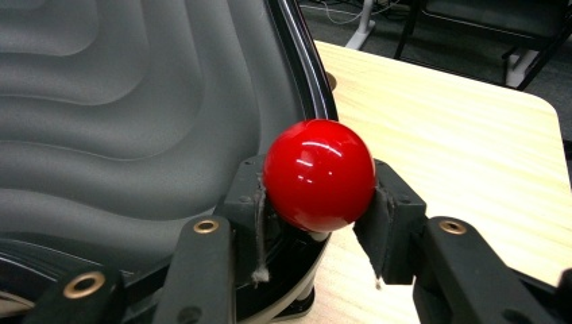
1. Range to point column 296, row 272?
In this image, the depth of point column 296, row 272 is roughly 93 mm.
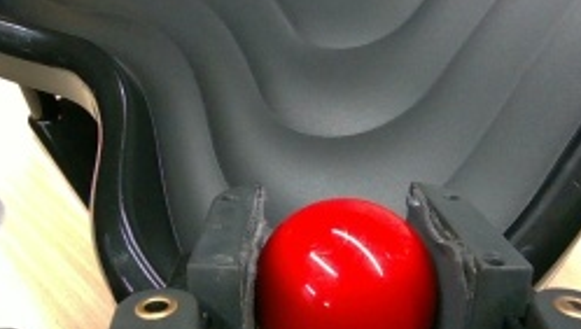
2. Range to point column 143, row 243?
In this image, the depth of point column 143, row 243 is roughly 114 mm.
